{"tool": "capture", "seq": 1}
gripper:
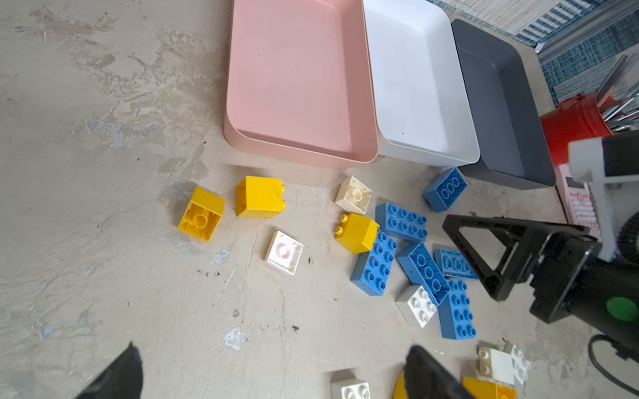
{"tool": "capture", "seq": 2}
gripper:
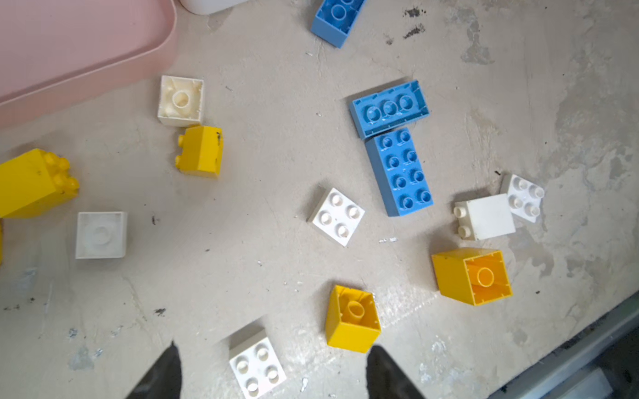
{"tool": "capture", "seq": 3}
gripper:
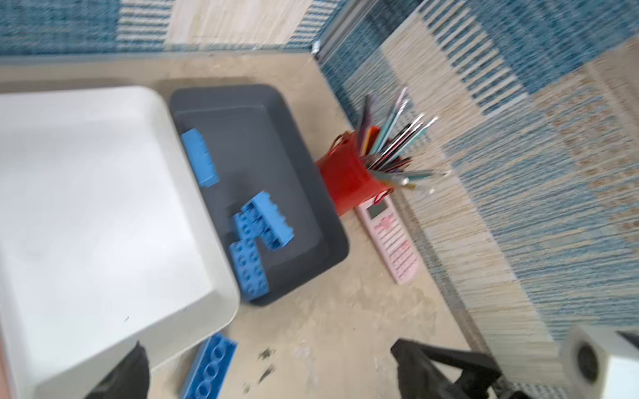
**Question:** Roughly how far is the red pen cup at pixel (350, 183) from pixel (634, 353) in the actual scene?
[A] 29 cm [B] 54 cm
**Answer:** [A]

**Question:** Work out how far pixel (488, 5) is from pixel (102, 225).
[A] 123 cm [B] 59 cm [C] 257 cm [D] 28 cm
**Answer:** [B]

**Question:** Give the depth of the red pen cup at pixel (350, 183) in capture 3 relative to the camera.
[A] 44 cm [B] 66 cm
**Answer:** [A]

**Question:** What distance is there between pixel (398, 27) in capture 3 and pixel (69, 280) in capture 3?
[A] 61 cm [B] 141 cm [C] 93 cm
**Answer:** [A]

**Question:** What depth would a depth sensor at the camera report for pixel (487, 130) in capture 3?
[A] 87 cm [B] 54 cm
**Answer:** [B]

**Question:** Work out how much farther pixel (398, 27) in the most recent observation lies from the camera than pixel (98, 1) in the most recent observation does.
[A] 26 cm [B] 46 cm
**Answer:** [A]

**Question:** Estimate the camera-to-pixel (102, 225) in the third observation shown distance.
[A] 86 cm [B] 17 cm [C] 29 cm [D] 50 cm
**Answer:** [C]

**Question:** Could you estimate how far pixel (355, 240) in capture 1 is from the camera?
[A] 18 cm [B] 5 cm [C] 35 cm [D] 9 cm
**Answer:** [C]

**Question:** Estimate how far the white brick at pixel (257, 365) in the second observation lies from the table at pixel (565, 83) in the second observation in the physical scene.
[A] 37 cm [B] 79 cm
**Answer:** [A]

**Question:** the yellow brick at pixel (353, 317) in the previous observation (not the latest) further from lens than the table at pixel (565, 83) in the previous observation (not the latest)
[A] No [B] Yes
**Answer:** [A]

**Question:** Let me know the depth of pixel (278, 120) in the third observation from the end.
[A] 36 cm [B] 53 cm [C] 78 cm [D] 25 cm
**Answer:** [A]

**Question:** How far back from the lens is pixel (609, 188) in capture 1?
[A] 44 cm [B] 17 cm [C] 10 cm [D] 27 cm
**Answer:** [D]

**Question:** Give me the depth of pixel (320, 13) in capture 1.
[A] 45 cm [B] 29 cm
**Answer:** [A]

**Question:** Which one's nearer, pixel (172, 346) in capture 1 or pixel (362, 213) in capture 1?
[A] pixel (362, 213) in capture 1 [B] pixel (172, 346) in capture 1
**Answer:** [B]

